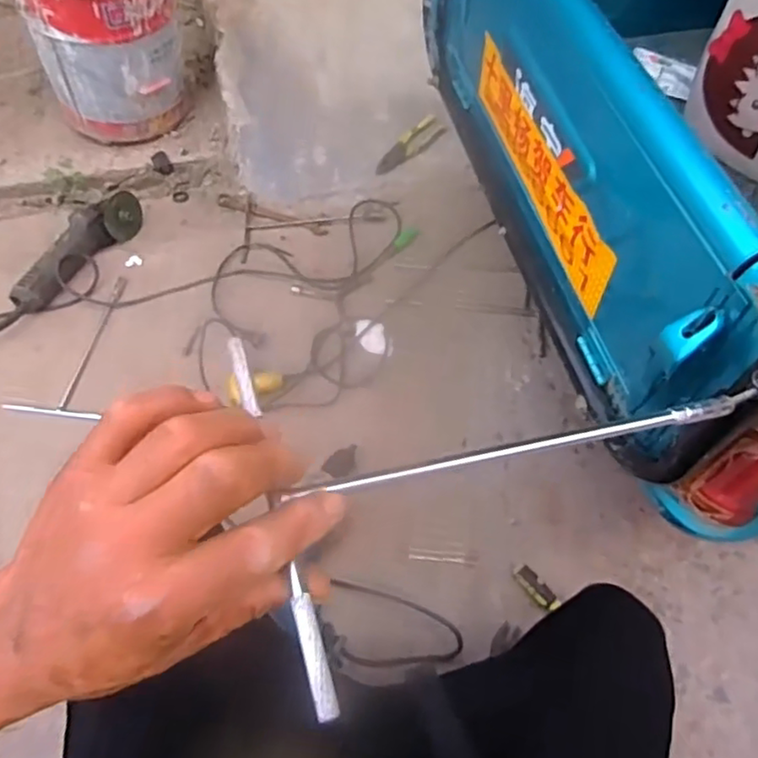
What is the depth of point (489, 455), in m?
0.350
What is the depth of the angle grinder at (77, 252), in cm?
123.5
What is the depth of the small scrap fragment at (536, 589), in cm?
92.0
